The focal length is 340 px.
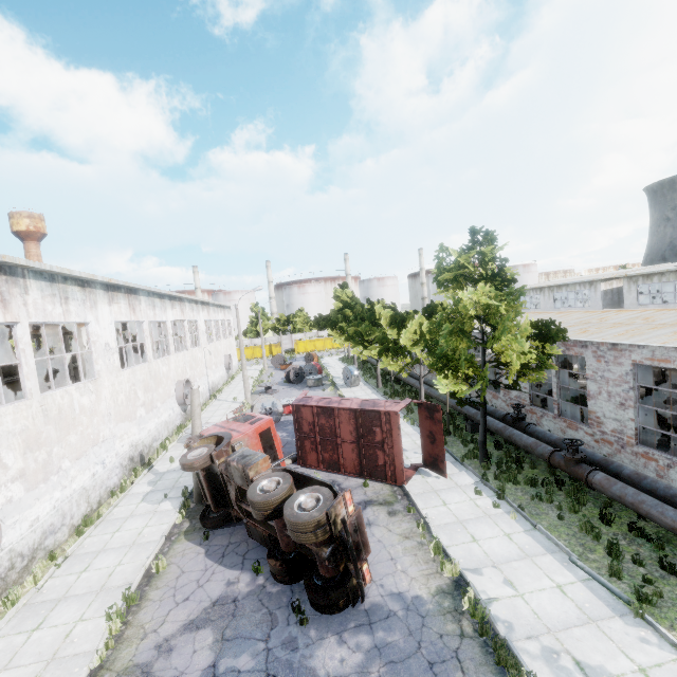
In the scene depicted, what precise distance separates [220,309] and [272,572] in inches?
1517

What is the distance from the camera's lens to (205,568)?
10.2 meters

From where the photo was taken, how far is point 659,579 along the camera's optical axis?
821 cm

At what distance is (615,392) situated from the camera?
1332 cm

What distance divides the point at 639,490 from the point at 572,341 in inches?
261

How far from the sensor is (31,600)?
9.64 metres

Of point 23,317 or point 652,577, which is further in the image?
point 23,317

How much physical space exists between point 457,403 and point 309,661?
30.3ft

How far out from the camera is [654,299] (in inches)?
1409

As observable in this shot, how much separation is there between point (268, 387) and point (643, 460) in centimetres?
2804

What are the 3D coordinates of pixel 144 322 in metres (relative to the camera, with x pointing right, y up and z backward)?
(-12.10, 1.02, -21.09)

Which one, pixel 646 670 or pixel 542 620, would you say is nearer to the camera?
pixel 646 670

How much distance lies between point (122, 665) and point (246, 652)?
276 cm

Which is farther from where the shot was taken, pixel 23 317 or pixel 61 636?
pixel 23 317

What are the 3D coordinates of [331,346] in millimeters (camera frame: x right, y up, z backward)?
(-1388, -1601, -68312)

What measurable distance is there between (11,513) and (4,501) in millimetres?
462

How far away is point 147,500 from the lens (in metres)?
14.7

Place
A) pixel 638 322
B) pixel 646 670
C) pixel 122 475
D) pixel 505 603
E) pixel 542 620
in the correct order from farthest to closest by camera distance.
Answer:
pixel 122 475
pixel 638 322
pixel 505 603
pixel 542 620
pixel 646 670

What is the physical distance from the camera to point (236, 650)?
7539 millimetres

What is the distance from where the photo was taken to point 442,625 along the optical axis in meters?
7.61

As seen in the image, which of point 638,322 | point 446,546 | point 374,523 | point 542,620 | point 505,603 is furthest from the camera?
point 638,322

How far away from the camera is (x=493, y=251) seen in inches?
527

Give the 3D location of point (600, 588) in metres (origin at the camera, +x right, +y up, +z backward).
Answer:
(6.28, -6.00, -8.12)
